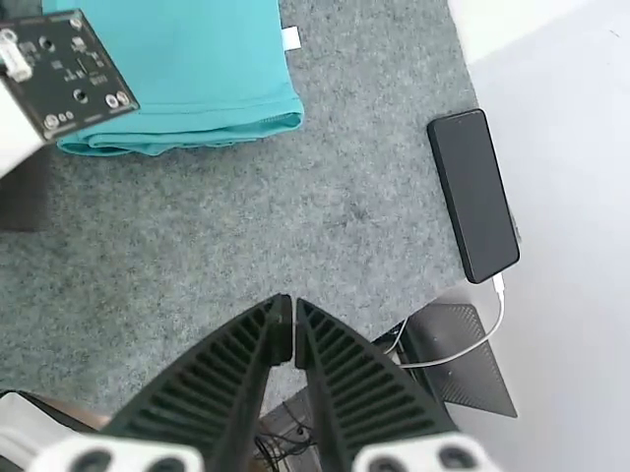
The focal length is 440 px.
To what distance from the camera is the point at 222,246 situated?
30.4cm

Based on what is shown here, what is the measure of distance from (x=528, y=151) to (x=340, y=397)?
2.539ft

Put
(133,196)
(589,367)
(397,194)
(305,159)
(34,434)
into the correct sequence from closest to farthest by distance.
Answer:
(34,434) < (133,196) < (305,159) < (397,194) < (589,367)

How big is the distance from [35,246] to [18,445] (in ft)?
0.397

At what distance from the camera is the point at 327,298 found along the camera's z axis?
0.347 meters

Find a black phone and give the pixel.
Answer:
[474, 195]

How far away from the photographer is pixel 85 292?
257mm

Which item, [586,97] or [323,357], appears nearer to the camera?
[323,357]

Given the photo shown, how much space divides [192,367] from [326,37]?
13.00 inches

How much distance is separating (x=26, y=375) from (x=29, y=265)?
0.194 feet

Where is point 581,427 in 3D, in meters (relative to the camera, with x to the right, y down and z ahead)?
(0.525, 0.391, 0.907)

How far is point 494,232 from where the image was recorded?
0.458 meters

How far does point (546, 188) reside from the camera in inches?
30.03

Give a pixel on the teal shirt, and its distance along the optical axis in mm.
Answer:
[178,69], 263 mm

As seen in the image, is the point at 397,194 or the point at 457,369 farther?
the point at 457,369

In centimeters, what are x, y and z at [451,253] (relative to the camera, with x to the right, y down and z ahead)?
(12.3, 1.6, 43.0)

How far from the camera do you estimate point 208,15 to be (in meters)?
0.276

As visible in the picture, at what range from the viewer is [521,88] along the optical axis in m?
0.728

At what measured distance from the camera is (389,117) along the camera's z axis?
39.7cm
